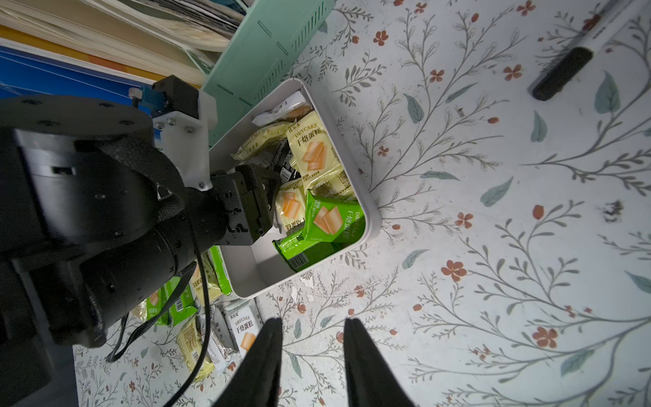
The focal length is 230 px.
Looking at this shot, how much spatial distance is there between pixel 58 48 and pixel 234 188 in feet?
0.686

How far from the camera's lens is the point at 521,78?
0.217m

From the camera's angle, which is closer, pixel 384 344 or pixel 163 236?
pixel 163 236

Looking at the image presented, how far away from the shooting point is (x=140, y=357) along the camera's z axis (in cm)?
43.5

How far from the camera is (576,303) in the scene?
19.8cm

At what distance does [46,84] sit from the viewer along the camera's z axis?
0.204m

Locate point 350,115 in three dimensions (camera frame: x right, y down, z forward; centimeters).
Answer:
(3.0, -10.2, 28.5)

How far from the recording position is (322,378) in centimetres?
28.4

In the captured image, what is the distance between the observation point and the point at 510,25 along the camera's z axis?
223 millimetres

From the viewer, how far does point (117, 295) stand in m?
0.133

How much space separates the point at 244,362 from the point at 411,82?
28.0 centimetres

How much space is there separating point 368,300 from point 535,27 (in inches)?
11.54

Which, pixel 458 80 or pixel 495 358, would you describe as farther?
pixel 458 80

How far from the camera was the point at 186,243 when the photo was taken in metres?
0.175

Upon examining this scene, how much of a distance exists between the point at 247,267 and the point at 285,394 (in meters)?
0.162

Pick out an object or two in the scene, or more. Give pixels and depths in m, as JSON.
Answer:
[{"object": "marker", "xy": [562, 73], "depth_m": 0.198}]

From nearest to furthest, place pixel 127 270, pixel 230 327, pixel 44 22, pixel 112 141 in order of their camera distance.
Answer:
pixel 112 141 → pixel 127 270 → pixel 44 22 → pixel 230 327

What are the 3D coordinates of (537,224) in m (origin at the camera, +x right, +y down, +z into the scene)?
(0.184, 0.017, 0.210)
